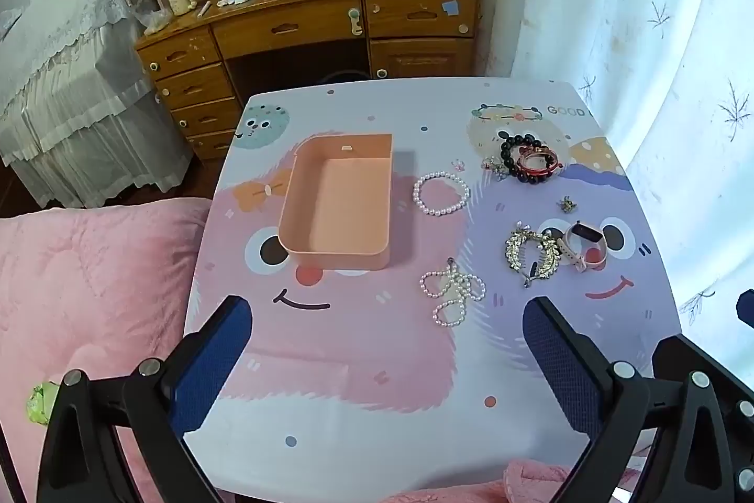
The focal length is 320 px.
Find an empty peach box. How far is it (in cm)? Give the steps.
Position in the image: (336, 201)
Edges: (284, 199), (390, 202)
Apparent size = √((390 - 284)² + (202 - 199)²) = 106 px
True size ≈ 13.5 cm
Depth = focal length · true size / apparent size = 320 · 13.5 / 106 = 40.8 cm
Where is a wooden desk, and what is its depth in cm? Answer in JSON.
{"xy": [307, 26], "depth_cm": 84.1}
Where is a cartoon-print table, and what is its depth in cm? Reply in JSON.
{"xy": [386, 377], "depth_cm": 30.1}
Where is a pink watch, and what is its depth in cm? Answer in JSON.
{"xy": [587, 246], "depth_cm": 36.2}
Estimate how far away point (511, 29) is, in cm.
64.0
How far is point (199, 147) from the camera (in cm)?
124.4
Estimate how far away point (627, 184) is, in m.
0.410
